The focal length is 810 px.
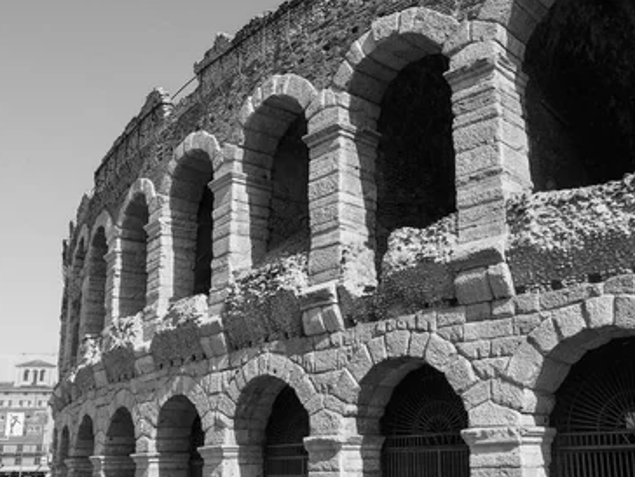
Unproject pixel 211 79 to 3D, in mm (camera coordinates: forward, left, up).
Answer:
(14426, 1821, 2762)

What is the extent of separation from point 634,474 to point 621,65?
5.58 meters

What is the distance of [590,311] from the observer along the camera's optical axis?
7.75 m

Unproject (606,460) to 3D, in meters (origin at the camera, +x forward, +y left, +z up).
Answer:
(8.20, -3.00, -2.31)

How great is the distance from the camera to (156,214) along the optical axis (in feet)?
49.1

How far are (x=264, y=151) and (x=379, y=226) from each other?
8.59 feet

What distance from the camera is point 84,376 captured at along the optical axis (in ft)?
55.7

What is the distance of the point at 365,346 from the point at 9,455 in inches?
2935

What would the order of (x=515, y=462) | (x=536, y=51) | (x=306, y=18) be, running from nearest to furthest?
1. (x=515, y=462)
2. (x=536, y=51)
3. (x=306, y=18)

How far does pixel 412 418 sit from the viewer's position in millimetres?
10129

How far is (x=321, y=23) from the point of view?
39.2 ft

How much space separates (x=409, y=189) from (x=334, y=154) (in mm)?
1883

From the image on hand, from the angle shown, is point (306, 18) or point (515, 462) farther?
point (306, 18)

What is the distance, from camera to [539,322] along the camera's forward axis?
816 centimetres

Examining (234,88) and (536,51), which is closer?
(536,51)

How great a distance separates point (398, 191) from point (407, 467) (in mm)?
4137

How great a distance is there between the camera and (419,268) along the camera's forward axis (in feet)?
30.5

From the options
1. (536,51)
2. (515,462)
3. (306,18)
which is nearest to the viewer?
(515,462)

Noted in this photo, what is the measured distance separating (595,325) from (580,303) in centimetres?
30

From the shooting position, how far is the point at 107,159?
62.7ft

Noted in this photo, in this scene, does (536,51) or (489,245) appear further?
(536,51)

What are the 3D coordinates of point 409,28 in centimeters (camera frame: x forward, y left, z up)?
(1036, -117, 267)

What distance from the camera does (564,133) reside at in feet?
35.2
